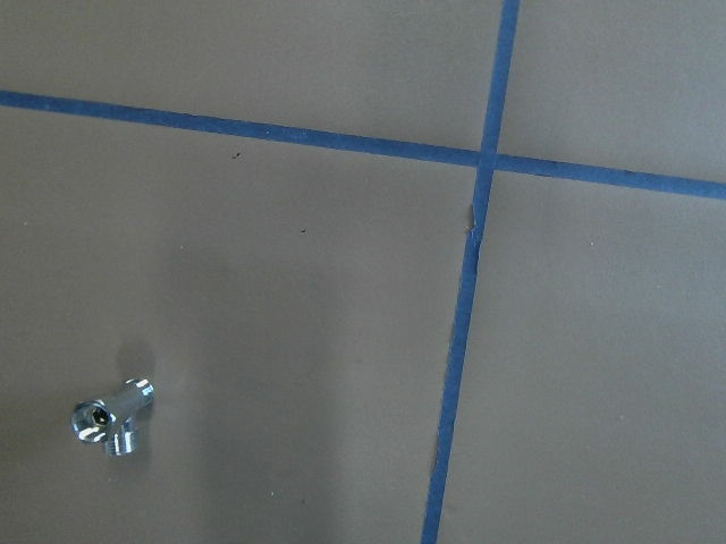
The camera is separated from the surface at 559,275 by 333 mm.
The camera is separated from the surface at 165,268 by 344 mm.
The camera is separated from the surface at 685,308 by 331 mm.
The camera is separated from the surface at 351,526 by 346 mm.
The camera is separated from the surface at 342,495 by 345 mm.
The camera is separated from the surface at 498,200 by 333 mm.
